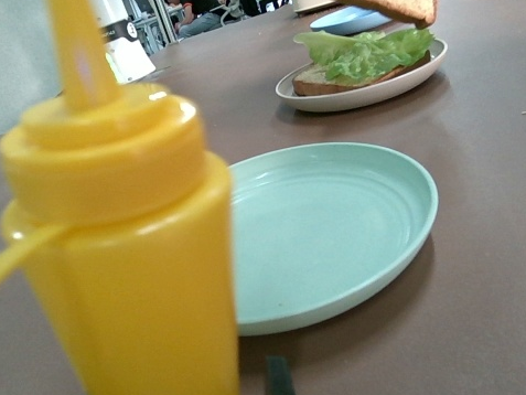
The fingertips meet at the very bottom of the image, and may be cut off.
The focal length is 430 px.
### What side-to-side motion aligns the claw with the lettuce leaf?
0.158 m to the right.

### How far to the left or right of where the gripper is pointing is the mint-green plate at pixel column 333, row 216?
0.081 m to the right.

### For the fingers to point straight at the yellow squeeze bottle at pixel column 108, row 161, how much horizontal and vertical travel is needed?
0.009 m to the left, then 0.080 m up.

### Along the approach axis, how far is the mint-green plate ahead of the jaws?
Approximately 0.134 m.

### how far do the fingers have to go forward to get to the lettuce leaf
Approximately 0.347 m.

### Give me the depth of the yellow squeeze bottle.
Approximately 0.067 m.

